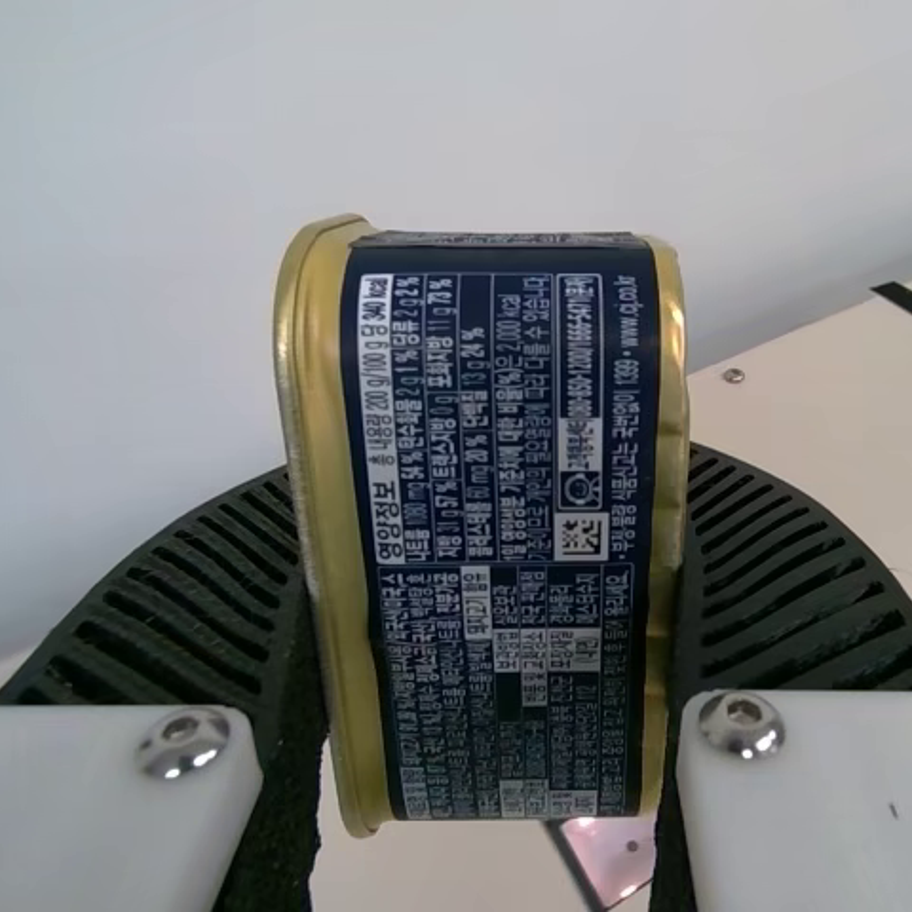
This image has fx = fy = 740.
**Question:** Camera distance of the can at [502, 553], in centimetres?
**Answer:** Somewhere near 9.5 centimetres.

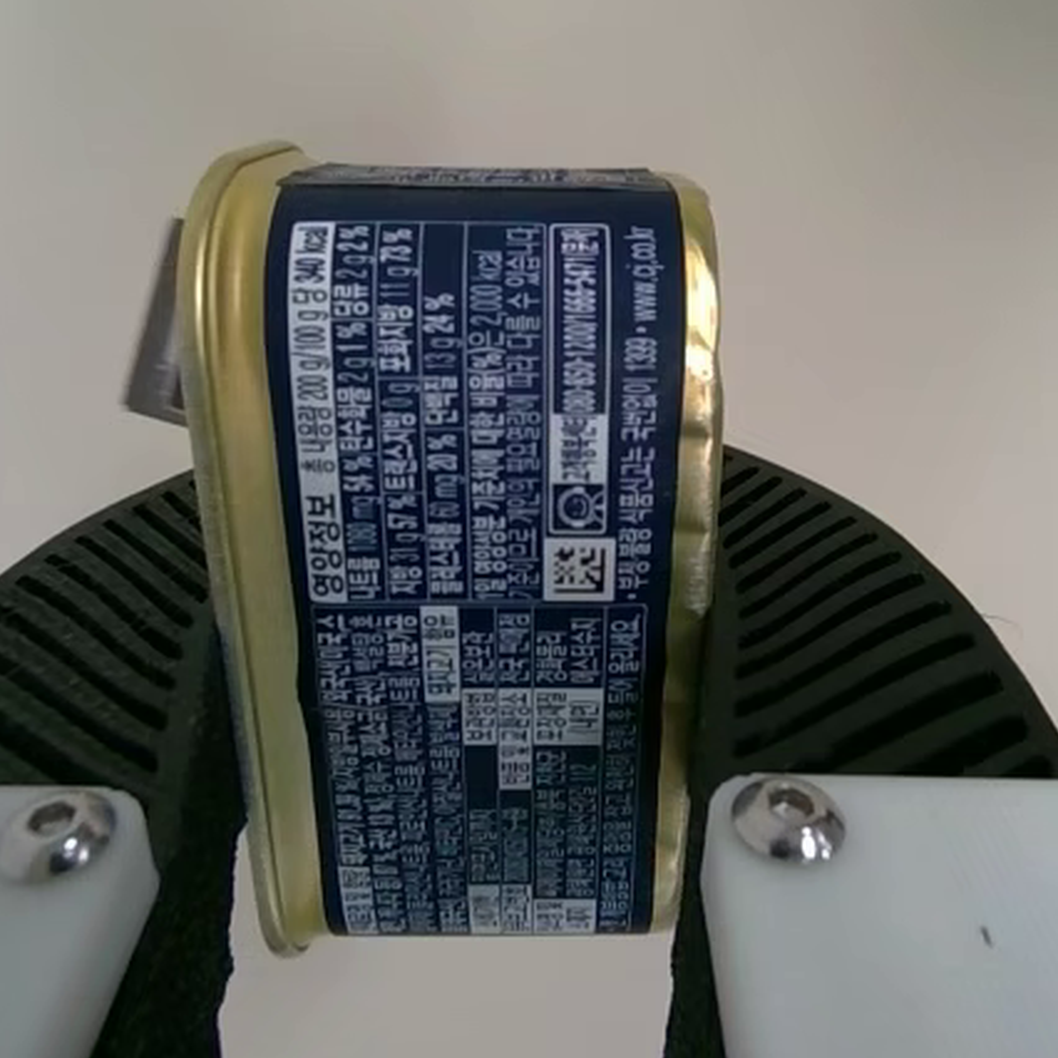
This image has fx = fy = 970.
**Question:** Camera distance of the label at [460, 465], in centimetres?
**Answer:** Somewhere near 9.1 centimetres.

